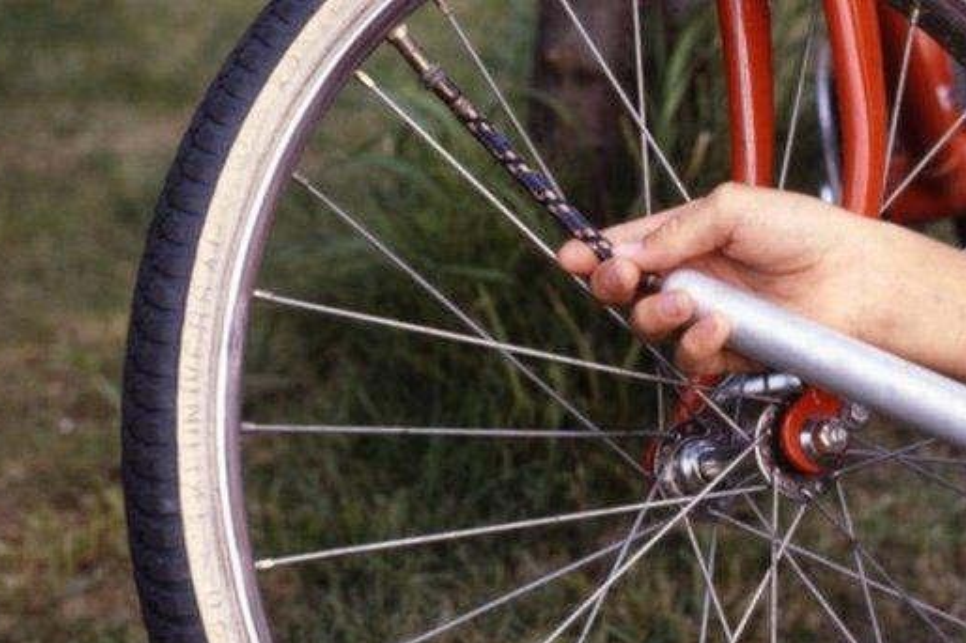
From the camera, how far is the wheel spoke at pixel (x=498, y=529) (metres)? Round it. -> 1.5
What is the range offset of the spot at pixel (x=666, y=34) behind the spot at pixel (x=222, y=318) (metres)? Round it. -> 0.7
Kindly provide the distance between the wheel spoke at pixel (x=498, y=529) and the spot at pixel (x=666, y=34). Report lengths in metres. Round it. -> 0.6
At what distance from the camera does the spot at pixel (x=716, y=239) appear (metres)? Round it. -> 1.4
